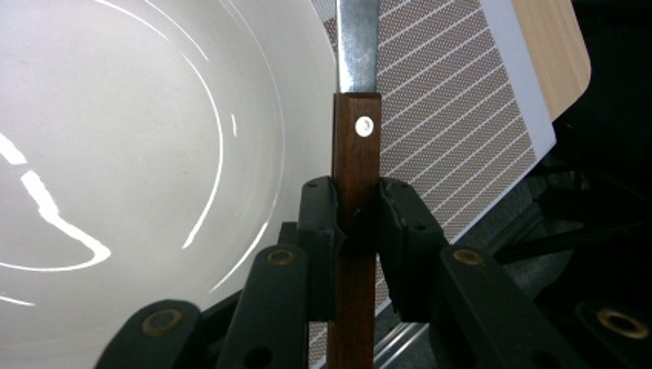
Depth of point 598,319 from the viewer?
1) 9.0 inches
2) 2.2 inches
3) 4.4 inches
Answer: 2) 2.2 inches
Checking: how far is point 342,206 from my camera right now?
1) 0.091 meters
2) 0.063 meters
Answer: 1) 0.091 meters
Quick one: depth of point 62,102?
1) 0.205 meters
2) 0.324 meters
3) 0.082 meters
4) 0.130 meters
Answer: 4) 0.130 meters
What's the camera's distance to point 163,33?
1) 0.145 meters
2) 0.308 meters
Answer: 1) 0.145 meters
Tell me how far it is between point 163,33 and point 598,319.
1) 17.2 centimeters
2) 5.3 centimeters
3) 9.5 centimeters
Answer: 1) 17.2 centimeters
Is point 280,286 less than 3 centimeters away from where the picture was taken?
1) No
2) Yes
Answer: 1) No
